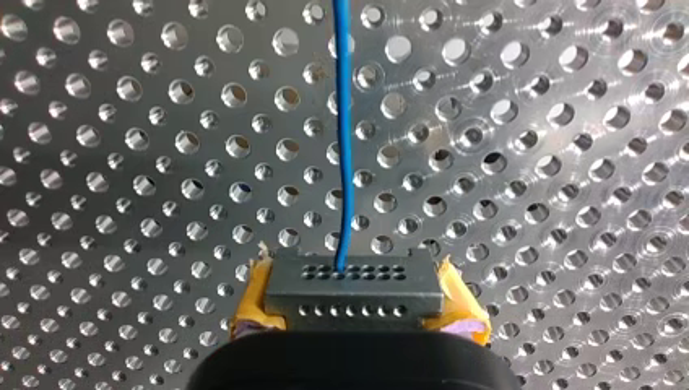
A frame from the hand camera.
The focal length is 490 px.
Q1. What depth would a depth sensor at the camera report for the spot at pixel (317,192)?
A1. 200 mm

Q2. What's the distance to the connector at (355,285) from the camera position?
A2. 110 mm

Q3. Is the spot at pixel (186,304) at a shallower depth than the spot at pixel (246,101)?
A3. no

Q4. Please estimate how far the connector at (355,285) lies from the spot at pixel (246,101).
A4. 103 mm

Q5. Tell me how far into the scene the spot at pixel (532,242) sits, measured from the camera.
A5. 204 mm

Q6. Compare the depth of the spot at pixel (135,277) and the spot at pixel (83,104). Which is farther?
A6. the spot at pixel (135,277)

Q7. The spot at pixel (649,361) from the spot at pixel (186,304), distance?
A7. 218 mm

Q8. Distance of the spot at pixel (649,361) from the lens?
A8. 227 mm

